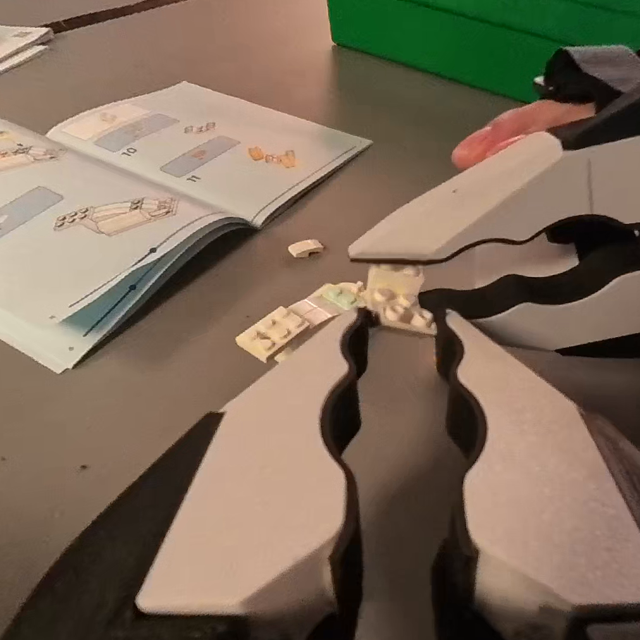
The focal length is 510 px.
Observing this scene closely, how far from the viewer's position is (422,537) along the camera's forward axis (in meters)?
0.165

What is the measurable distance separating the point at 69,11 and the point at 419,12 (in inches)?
13.59

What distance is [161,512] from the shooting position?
0.078 meters

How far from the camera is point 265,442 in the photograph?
0.294 feet

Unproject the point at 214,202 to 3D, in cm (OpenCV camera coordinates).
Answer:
(-5.4, -6.3, 30.9)

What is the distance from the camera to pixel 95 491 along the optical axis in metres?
0.190

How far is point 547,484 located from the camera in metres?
0.073

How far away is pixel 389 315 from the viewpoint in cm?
14.6

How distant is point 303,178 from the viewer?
331 mm

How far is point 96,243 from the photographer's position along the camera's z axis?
259 millimetres

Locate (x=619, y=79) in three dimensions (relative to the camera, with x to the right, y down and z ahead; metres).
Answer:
(0.084, -0.066, 0.134)

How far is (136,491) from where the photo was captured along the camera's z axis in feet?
0.272

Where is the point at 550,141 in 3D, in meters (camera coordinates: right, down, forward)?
(0.061, -0.046, 0.128)
